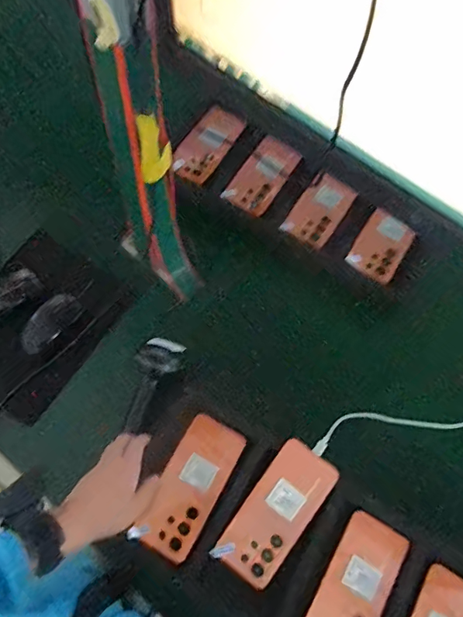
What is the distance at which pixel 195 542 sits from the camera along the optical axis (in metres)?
0.582

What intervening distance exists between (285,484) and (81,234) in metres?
0.466

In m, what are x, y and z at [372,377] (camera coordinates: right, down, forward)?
(0.192, 0.094, 0.639)

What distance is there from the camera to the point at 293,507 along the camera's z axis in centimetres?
59.0

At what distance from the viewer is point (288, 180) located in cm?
79.3

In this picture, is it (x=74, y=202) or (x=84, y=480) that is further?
(x=74, y=202)

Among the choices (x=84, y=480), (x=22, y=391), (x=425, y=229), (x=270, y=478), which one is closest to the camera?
(x=84, y=480)

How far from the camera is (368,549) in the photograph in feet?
1.933

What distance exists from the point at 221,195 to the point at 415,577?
0.610 metres

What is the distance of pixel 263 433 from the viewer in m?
0.632

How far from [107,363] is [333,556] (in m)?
0.397

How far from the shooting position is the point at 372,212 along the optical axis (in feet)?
2.565

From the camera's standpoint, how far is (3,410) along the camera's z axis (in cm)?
67.6

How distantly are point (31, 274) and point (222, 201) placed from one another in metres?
0.324

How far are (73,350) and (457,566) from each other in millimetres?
592

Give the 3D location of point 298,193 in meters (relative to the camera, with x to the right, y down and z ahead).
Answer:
(0.112, -0.194, 0.787)

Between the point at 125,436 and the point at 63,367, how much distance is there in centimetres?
17.4

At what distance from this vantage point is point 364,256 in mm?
753

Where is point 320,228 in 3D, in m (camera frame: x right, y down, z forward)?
(0.146, -0.131, 0.765)

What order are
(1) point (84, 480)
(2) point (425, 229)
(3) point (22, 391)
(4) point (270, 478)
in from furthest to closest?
(2) point (425, 229), (3) point (22, 391), (4) point (270, 478), (1) point (84, 480)

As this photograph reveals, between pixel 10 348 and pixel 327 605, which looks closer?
pixel 327 605

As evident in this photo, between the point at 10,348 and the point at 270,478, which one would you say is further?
the point at 10,348

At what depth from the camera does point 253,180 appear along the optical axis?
0.794 meters
